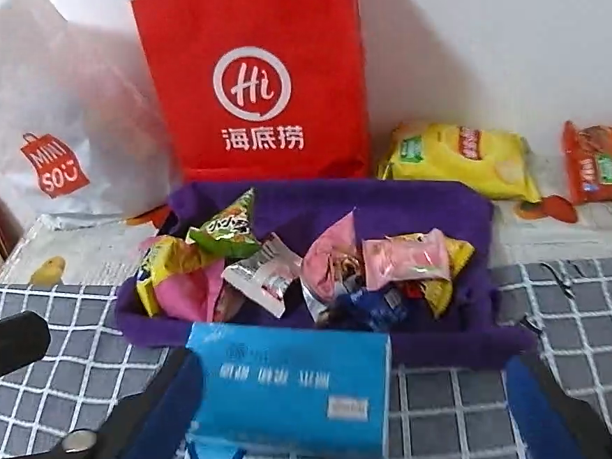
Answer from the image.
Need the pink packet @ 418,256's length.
0.069 meters
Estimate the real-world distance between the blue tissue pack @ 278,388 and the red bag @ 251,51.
0.310 meters
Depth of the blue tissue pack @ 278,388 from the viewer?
0.271 meters
